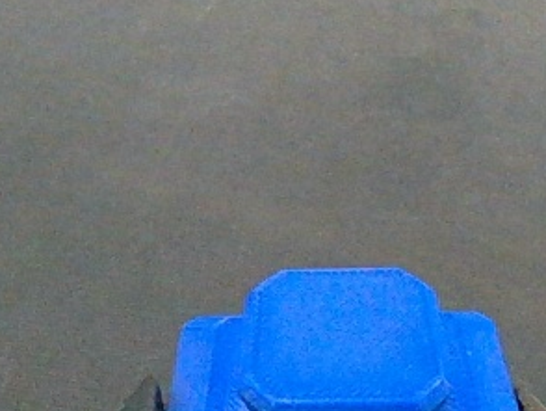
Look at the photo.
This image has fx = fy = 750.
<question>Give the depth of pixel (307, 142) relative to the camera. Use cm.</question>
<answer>47.4 centimetres</answer>
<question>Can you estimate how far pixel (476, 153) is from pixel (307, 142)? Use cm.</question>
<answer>10.4 centimetres</answer>
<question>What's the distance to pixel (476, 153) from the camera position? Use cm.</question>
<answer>45.9 centimetres</answer>
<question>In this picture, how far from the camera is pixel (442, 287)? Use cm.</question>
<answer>36.8 centimetres</answer>
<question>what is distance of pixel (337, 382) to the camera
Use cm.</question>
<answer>6.9 centimetres</answer>
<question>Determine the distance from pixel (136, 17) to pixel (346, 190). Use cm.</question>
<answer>29.5 centimetres</answer>
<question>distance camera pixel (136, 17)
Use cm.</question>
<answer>63.3 centimetres</answer>
